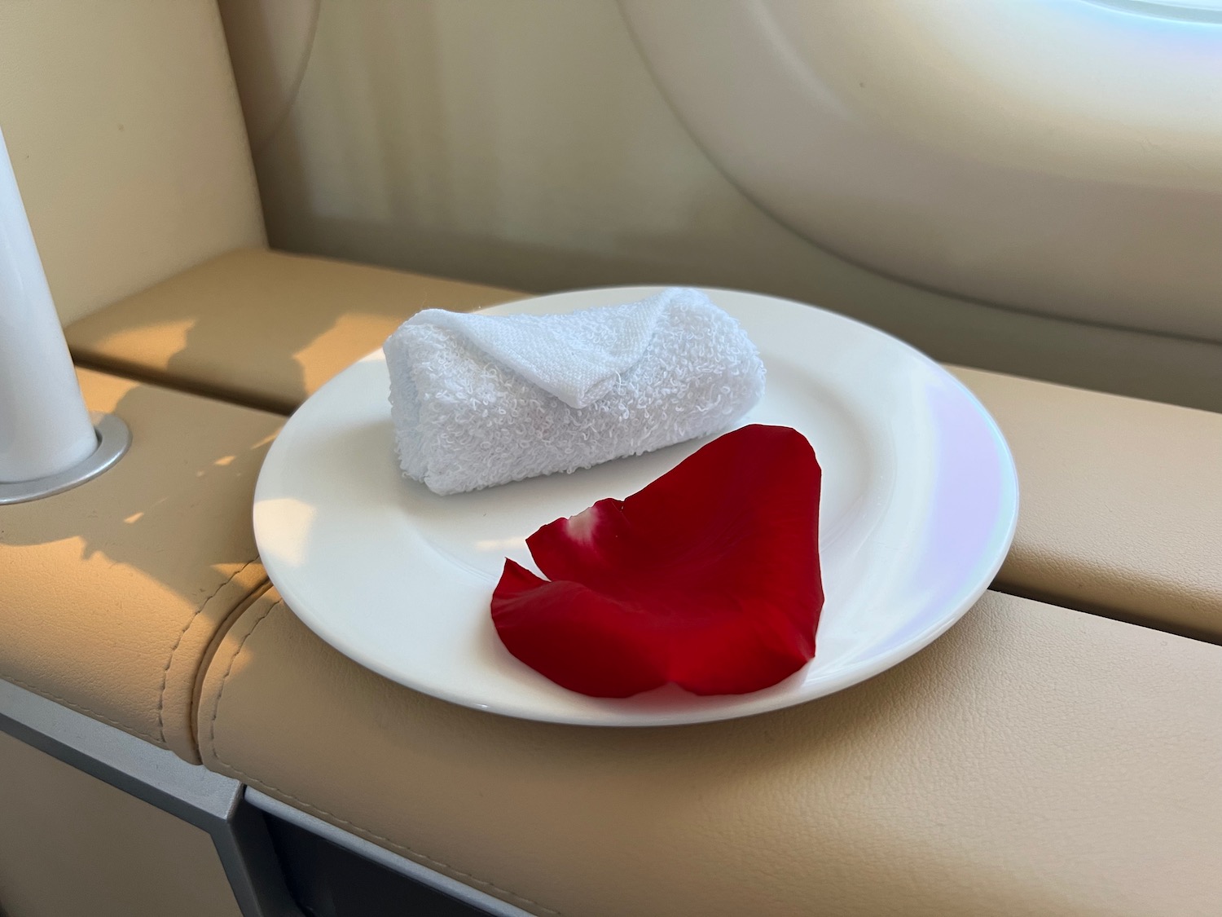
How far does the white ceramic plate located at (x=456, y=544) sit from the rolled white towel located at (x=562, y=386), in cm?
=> 4.2
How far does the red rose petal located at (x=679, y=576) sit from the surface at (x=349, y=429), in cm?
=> 10.0
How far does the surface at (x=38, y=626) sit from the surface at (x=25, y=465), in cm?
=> 5.3
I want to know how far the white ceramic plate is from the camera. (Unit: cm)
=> 25.1
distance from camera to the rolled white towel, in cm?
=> 25.8
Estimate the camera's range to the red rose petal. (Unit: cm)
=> 23.2
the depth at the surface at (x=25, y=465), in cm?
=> 29.1
